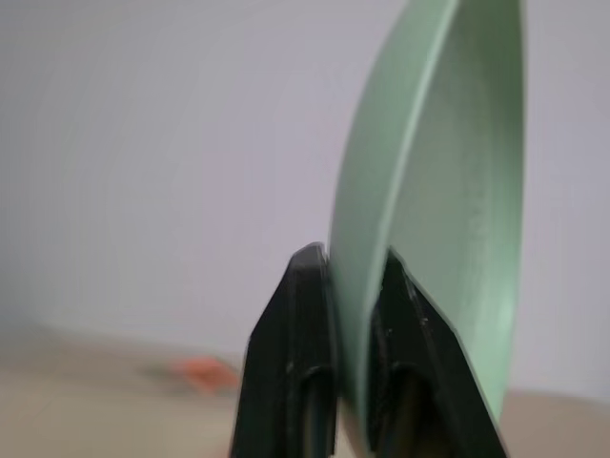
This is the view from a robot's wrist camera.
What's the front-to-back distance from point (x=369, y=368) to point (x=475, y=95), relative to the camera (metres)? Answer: 0.090
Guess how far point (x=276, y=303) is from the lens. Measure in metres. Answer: 0.068
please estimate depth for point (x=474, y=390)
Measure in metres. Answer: 0.060
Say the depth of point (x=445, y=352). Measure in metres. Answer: 0.062
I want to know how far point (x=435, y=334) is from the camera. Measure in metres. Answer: 0.063
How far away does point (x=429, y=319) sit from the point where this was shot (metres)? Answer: 0.065
